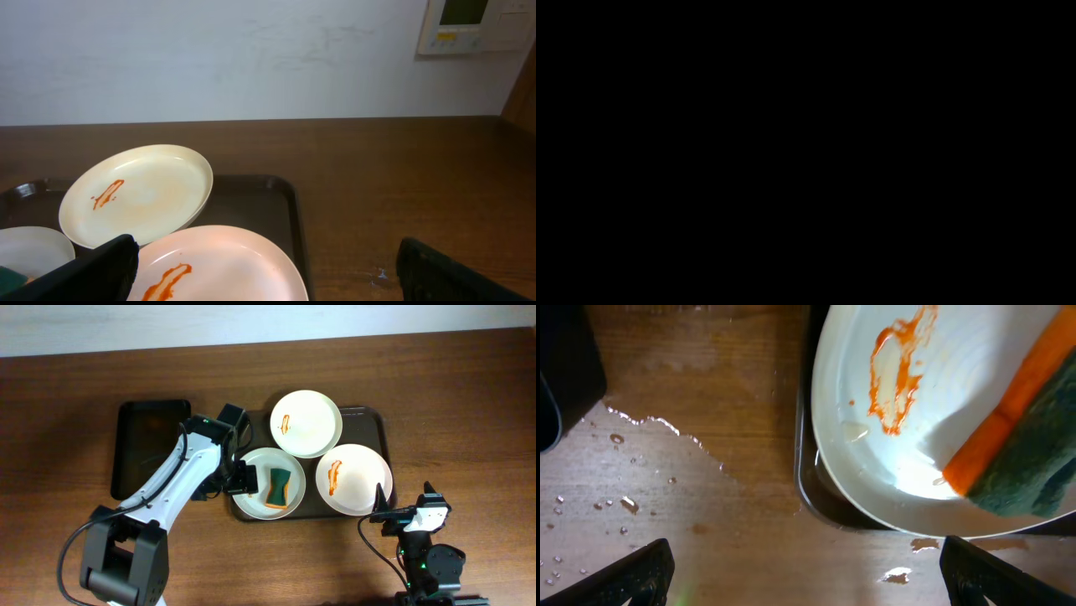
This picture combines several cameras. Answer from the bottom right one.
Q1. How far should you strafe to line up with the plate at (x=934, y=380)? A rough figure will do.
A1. right 6 cm

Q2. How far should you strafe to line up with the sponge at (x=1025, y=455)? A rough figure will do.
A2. right 10 cm

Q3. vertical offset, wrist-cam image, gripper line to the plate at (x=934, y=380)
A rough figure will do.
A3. up 5 cm

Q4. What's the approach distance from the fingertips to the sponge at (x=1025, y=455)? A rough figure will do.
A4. 5 cm

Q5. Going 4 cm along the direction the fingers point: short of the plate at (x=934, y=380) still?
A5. yes

